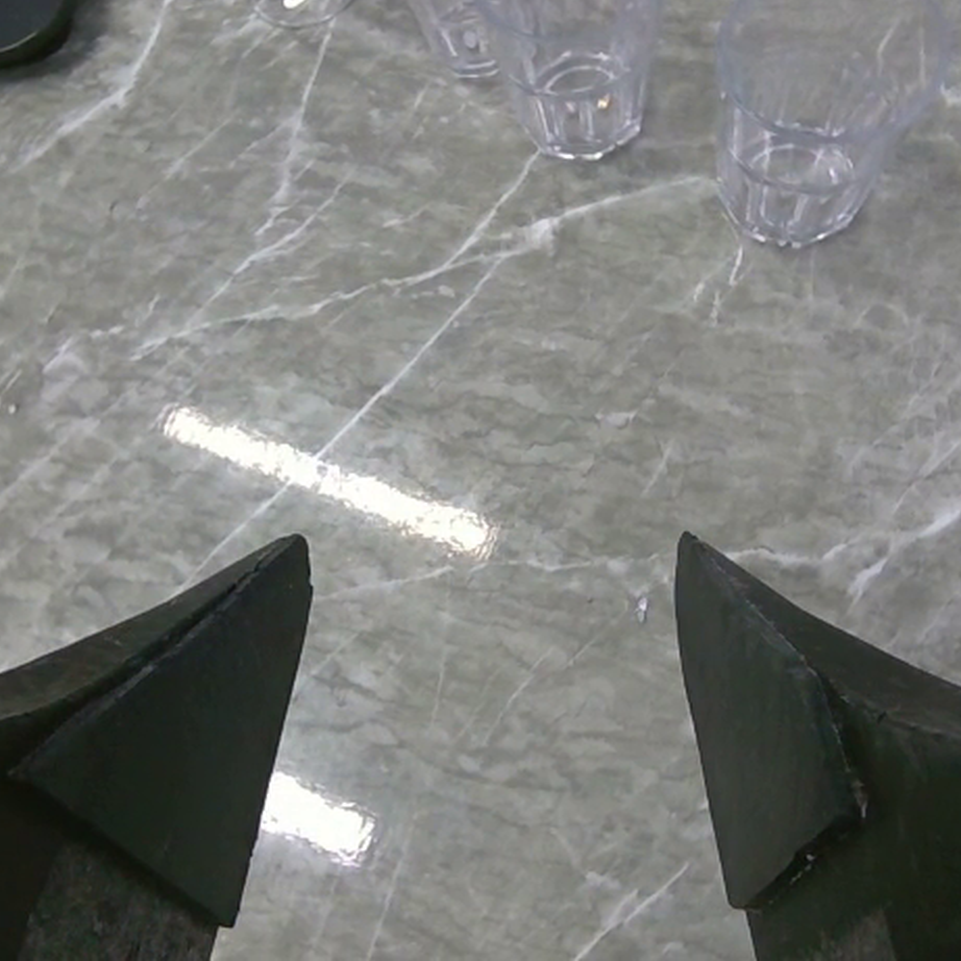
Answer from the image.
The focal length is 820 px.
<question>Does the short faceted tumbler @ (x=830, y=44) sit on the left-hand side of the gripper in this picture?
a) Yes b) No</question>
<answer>b) No</answer>
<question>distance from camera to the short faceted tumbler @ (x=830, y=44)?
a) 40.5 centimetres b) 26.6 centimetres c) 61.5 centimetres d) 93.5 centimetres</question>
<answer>a) 40.5 centimetres</answer>
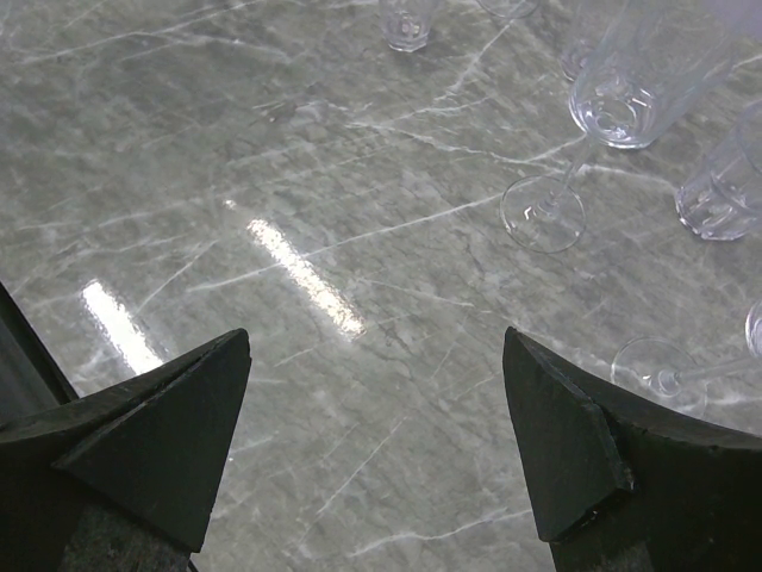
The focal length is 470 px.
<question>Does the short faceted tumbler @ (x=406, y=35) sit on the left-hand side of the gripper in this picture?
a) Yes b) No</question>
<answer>b) No</answer>
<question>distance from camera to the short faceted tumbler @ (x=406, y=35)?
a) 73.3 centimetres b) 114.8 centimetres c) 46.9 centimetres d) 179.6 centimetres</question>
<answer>c) 46.9 centimetres</answer>
